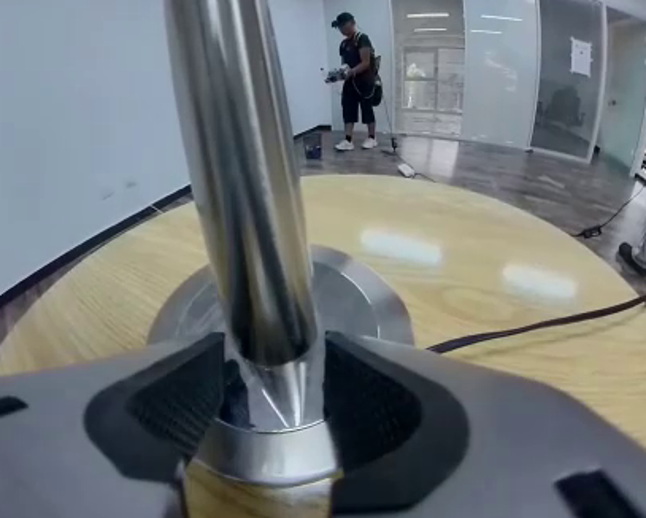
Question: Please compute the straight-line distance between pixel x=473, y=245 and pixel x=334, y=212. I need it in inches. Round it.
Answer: about 7 in

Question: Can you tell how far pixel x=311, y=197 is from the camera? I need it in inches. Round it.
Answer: about 14 in

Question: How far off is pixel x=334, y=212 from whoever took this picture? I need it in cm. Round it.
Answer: about 32 cm

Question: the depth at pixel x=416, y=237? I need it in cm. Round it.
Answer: about 27 cm

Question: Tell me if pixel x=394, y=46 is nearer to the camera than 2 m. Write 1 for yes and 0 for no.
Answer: 0

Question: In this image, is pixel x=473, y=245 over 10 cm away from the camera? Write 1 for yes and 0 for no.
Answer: 1

